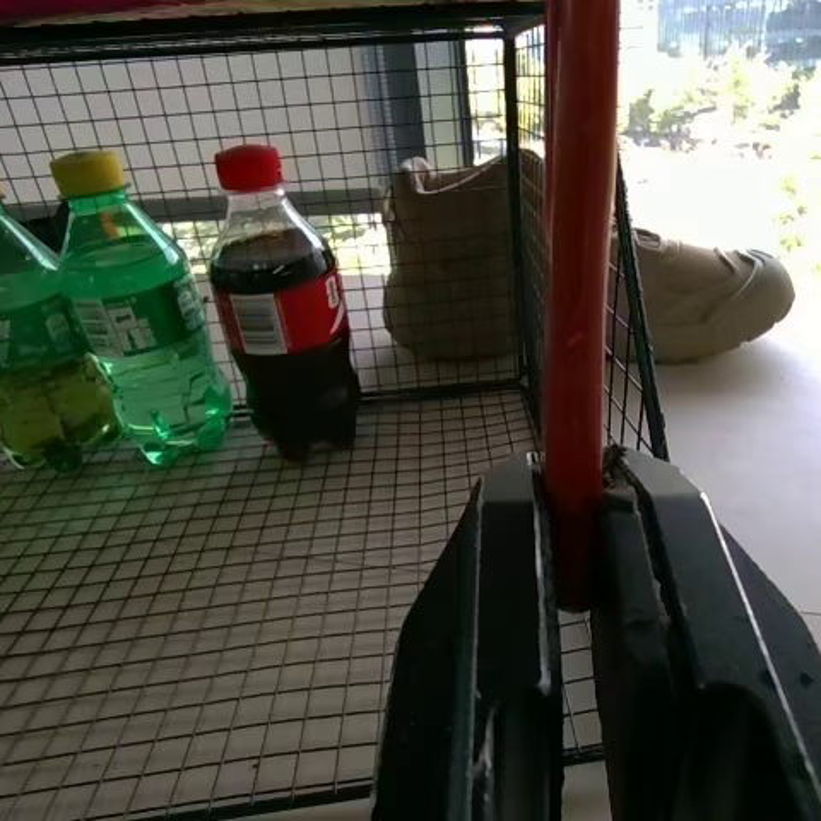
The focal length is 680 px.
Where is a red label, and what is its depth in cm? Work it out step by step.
Position in the image: (291, 320)
Endpoints: (222, 326), (344, 306)
Size in pixels = √((344 − 222)² + (326 − 306)²) = 124 px
Actual size ≈ 5.8 cm
Depth = focal length × actual size ÷ size in pixels = 680 × 5.8 ÷ 124 = 31.8 cm
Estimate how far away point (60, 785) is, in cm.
20.9
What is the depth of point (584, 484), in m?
0.081
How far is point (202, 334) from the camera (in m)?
0.353
